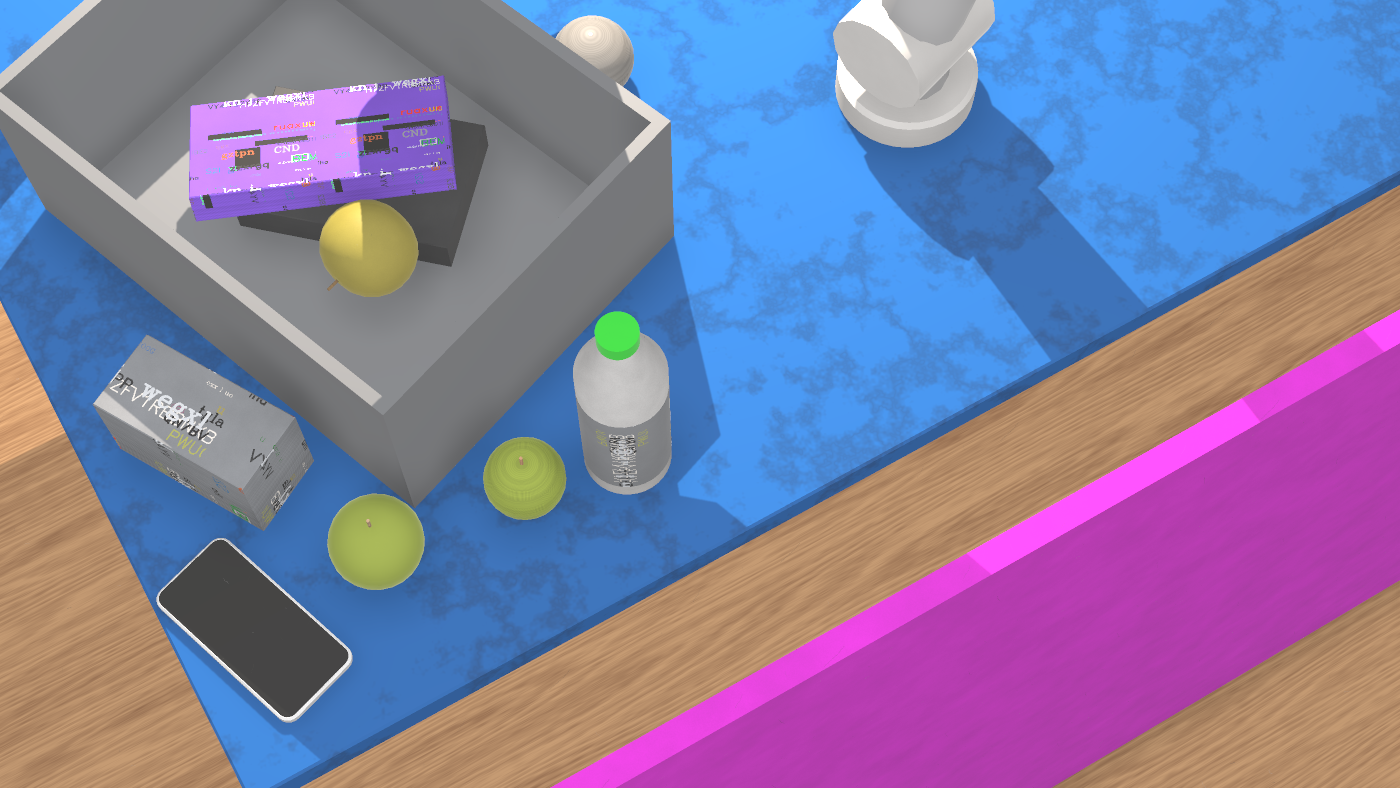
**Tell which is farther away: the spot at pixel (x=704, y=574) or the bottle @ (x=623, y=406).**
The farther one is the spot at pixel (x=704, y=574).

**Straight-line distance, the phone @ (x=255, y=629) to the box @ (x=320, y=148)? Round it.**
I get 0.4 metres.

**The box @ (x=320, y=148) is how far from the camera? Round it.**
Depth: 1.6 metres.

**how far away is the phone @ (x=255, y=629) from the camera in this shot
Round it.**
I'd estimate 1.5 metres.

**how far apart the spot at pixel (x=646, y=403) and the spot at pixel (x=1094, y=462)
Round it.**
1.1 metres or so.

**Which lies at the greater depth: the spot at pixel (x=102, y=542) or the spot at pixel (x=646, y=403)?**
The spot at pixel (x=102, y=542), I'd say.

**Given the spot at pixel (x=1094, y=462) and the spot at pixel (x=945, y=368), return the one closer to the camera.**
The spot at pixel (x=945, y=368) is closer.

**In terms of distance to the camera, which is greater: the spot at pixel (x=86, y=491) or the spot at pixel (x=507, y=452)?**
The spot at pixel (x=86, y=491) is the more distant one.

